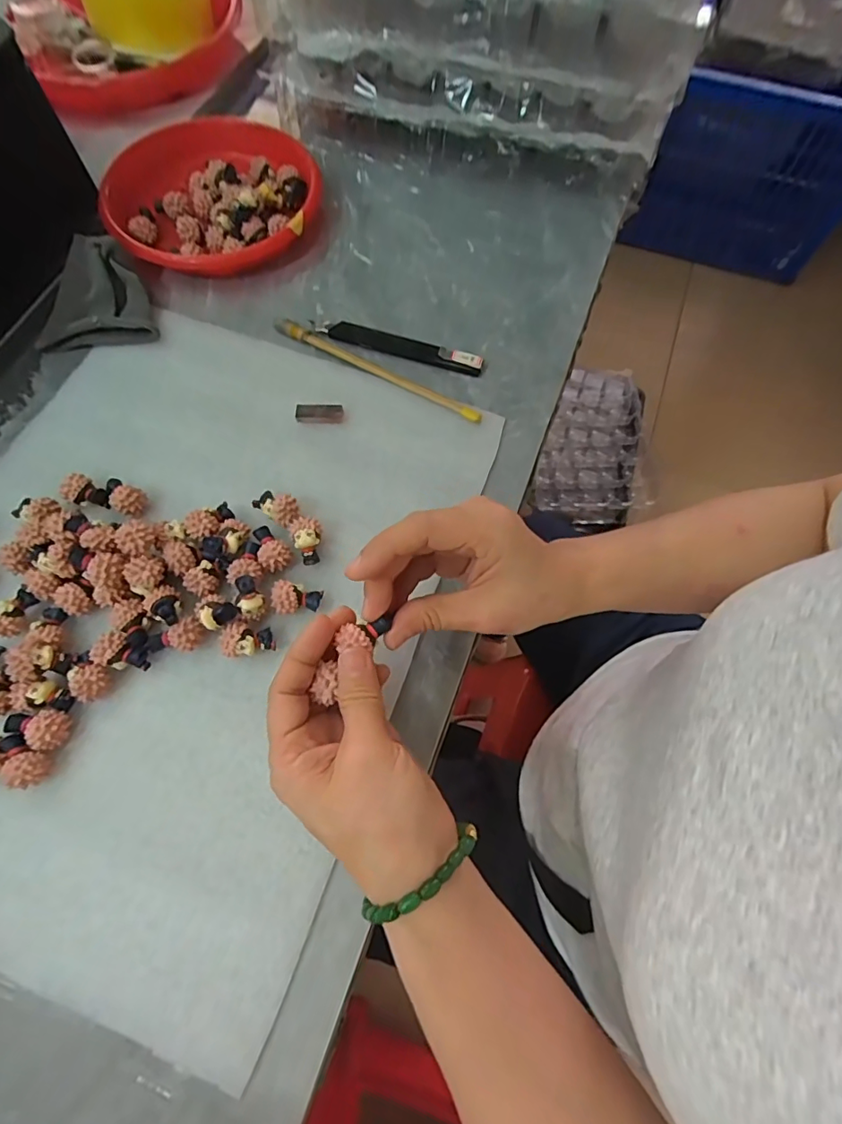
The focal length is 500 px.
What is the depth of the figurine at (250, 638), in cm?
29.9
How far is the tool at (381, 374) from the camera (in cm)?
38.3
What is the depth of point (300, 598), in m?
0.30
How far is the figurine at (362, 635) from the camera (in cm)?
24.7
